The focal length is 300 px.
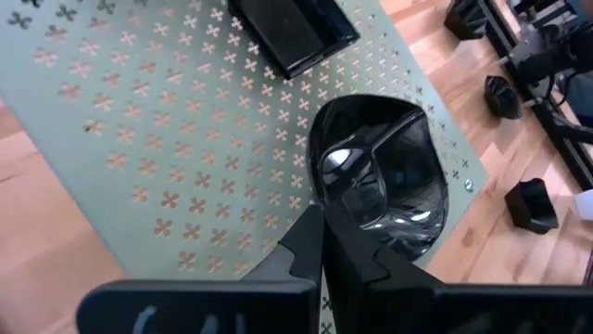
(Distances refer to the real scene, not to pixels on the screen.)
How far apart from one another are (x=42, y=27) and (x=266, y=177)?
0.352 feet

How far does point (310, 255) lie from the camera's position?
0.069 meters

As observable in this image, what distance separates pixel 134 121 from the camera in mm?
123

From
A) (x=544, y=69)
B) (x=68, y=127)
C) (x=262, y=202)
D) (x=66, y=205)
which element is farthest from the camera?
(x=544, y=69)

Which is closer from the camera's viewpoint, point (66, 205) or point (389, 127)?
point (389, 127)

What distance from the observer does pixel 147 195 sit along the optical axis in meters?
0.117

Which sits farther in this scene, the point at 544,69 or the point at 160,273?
the point at 544,69

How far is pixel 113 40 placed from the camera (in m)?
0.128

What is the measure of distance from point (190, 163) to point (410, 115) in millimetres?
119

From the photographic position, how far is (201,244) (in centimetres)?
12.2

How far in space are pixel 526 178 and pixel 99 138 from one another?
67.7cm

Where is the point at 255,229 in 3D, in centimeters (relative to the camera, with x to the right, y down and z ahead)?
(-1.9, 2.7, 13.5)

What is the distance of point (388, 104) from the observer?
16.5 cm

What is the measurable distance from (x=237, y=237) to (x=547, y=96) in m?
0.769

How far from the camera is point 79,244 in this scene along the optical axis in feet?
0.736

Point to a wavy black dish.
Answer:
(375,176)

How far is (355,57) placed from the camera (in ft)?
0.644

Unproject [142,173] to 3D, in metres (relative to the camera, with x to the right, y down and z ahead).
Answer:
(-0.062, 0.002, 0.119)
